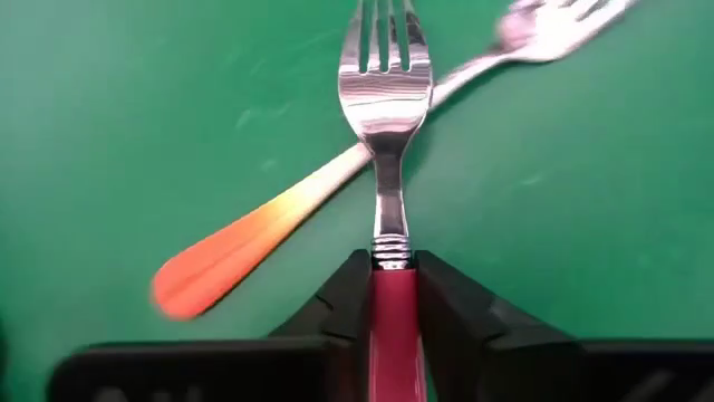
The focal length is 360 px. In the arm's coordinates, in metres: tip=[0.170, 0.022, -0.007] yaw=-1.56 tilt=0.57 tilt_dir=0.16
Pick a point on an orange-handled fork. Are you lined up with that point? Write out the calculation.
Orange-handled fork: at (262, 229)
Where the gripper would land: (393, 267)
Error right in the image ≈ -0.041 m
Error up in the image ≈ 0.012 m
Image right, in the arm's axes = (cos(yaw), sin(yaw)) = (cos(-1.56), sin(-1.56)) = (0.011, -1.000)
Image up, in the arm's axes = (-sin(yaw), cos(yaw)) = (1.000, 0.011)
Move = error right × image right + error up × image up = -0.041 × (0.011, -1.000) + 0.012 × (1.000, 0.011) = (0.012, 0.041) m
Goal = tip + move = (0.170, 0.022) + (0.012, 0.041) = (0.182, 0.063) m
Length of the move = √(0.012² + 0.041²) = 0.043 m
Lined up (within 0.02 m)? 0.043 ≥ 0.02, so no
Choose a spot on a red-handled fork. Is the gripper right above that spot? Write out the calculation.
Red-handled fork: at (388, 168)
Where the gripper would land: (393, 267)
Error right in the image ≈ -0.001 m
Error up in the image ≈ 0.028 m
Image right, in the arm's axes = (cos(yaw), sin(yaw)) = (cos(-1.56), sin(-1.56)) = (0.011, -1.000)
Image up, in the arm's axes = (-sin(yaw), cos(yaw)) = (1.000, 0.011)
Move = error right × image right + error up × image up = -0.001 × (0.011, -1.000) + 0.028 × (1.000, 0.011) = (0.028, 0.001) m
Goal = tip + move = (0.170, 0.022) + (0.028, 0.001) = (0.198, 0.023) m
Length of the move = √(0.028² + 0.001²) = 0.028 m
Lined up (within 0.02 m)? 0.028 ≥ 0.02, so no
